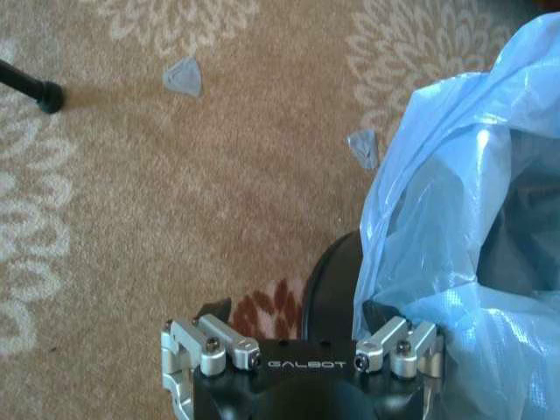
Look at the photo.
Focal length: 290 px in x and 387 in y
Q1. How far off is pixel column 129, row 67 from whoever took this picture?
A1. 42.7 centimetres

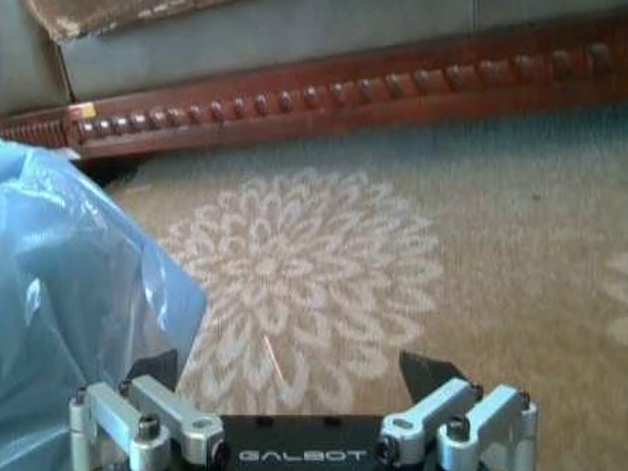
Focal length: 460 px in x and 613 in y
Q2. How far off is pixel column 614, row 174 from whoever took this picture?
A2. 62.4 centimetres

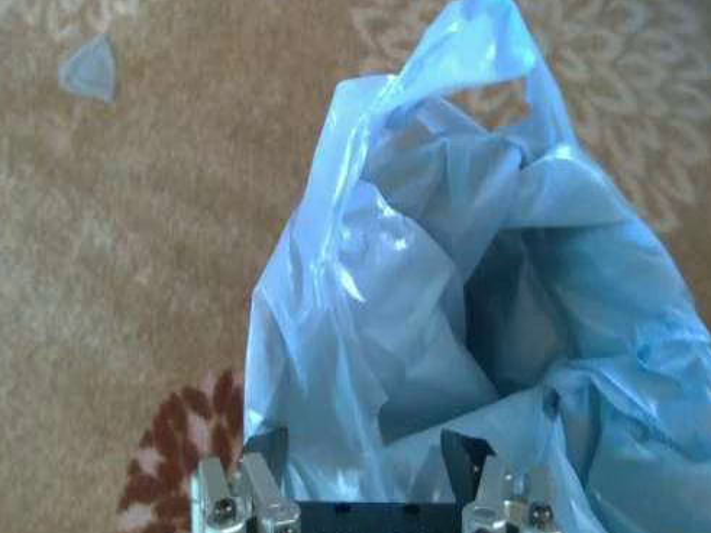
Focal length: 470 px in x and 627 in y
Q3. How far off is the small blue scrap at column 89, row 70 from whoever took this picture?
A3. 49.2 centimetres

